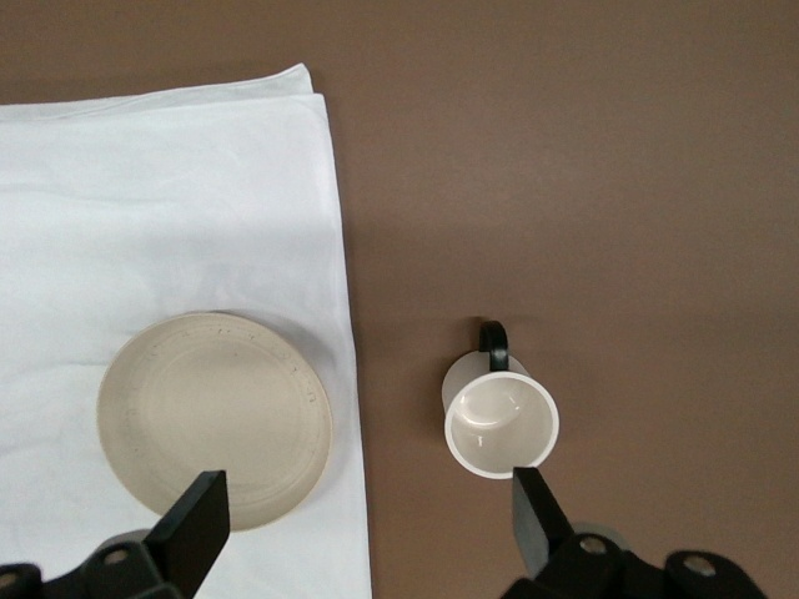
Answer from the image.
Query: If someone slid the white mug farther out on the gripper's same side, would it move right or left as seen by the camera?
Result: right
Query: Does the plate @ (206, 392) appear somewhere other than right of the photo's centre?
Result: yes
